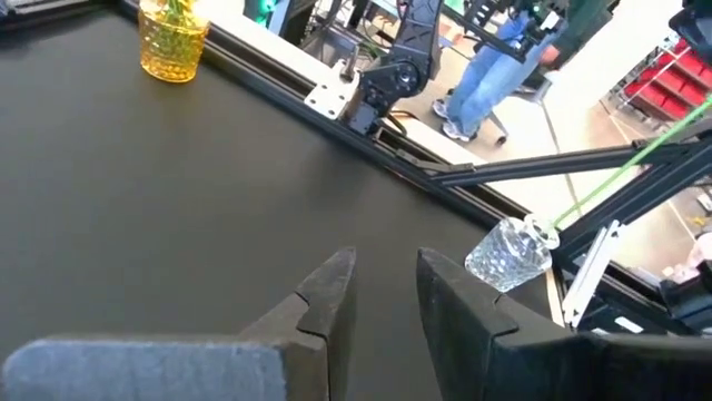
From the camera, how far is the yellow vase at (172, 41)? Roughly is fine.
The yellow vase at (172, 41) sits about 16 inches away.
What is the depth value of point (196, 292)? Roughly is fine.
Approximately 11 inches.
Estimate how far the yellow vase at (172, 41) lies from point (318, 76) in the physical scene. Roughly is fine.
About 10 inches.
What's the depth to point (322, 351)? Roughly is fine.
It's about 2 inches away.
closest to cam between point (557, 144) and point (278, 334)?
Point (278, 334) is nearer the lens.
i need the depth for point (318, 76)
Roughly is fine.
It's roughly 24 inches from the lens.
Can you estimate how far point (544, 275) is from point (557, 144)? Roughly is fine.
Somewhere around 142 inches.
